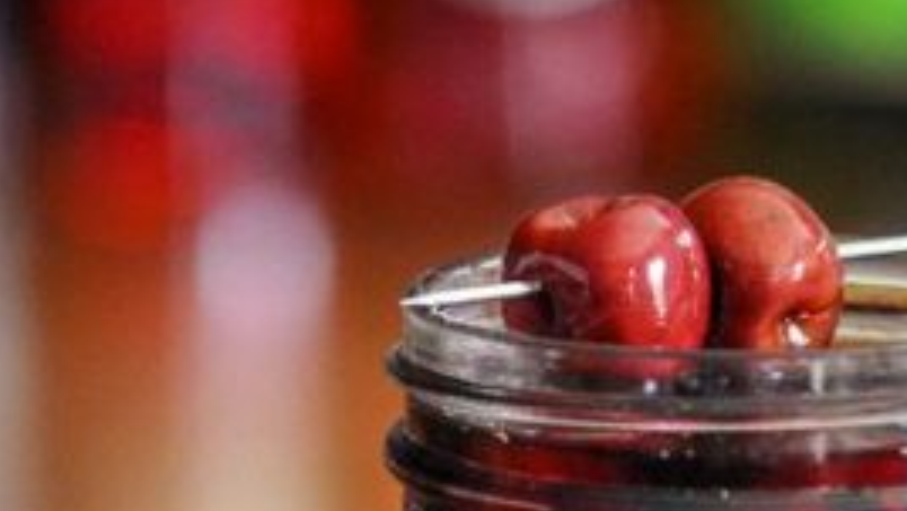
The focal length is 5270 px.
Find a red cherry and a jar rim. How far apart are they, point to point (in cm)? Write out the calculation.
Red cherry: at (610, 272), depth ≈ 53.4 cm
Jar rim: at (783, 384), depth ≈ 51.6 cm
Difference in the image plane ≈ 2.1 cm
Depth difference = 53.4 - 51.6 = 1.8 cm
Distance = sqrt(difference in the image plane^2 + depth difference^2) = sqrt(2.1^2 + 1.8^2) = 2.8 cm
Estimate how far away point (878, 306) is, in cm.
57.6
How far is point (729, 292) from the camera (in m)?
0.543
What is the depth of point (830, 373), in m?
0.516
